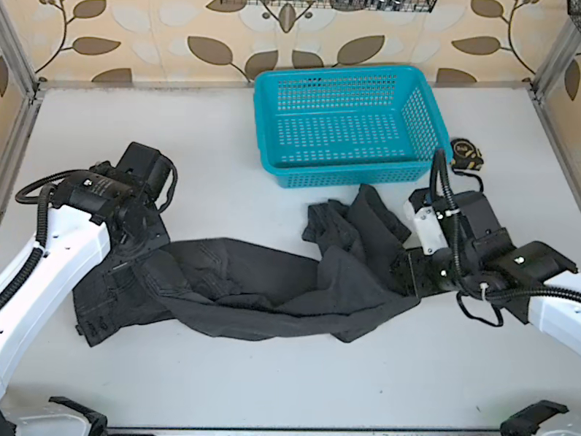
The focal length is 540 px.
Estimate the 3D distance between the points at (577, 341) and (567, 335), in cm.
1.1
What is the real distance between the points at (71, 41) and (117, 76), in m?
0.123
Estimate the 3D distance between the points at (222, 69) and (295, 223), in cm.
41.8
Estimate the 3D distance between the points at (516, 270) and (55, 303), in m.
0.476
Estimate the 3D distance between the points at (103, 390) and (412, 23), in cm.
90.6
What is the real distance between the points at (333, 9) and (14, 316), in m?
0.872
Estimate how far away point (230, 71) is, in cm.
122.9
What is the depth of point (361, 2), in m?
0.913
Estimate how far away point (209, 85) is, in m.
1.246
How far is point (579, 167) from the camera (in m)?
1.147
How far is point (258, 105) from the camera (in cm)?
105.7
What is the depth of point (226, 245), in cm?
95.6
